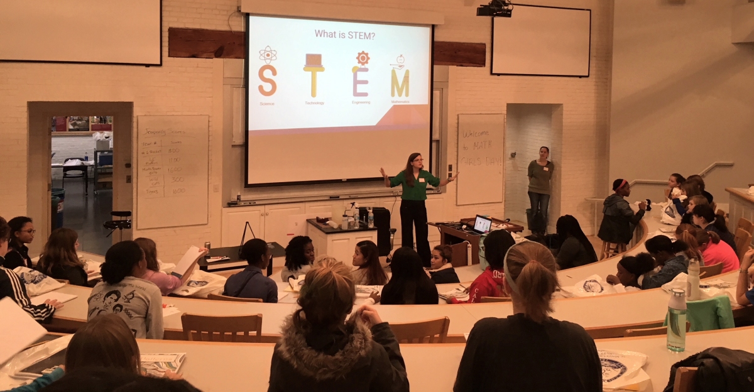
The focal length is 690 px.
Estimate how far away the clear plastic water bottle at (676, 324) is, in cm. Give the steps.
Edges: (679, 288), (675, 351)
True size: about 27.2 cm
Size in the image = sqrt((679 - 675)^2 + (351 - 288)^2) = 63 px
Distance from the camera = focal length * true size / size in the image = 690 * 27.2 / 63 = 297.9 cm
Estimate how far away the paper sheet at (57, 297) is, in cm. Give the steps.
Edges: (30, 299), (77, 296)
True size: about 29.4 cm
Size in the image = sqrt((77 - 30)^2 + (299 - 296)^2) = 47 px
Distance from the camera = focal length * true size / size in the image = 690 * 29.4 / 47 = 431.6 cm
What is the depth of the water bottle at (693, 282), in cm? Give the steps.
Edges: (692, 259), (693, 300)
True size: about 22.2 cm
Size in the image = sqrt((693 - 692)^2 + (300 - 259)^2) = 41 px
Distance from the camera = focal length * true size / size in the image = 690 * 22.2 / 41 = 373.6 cm
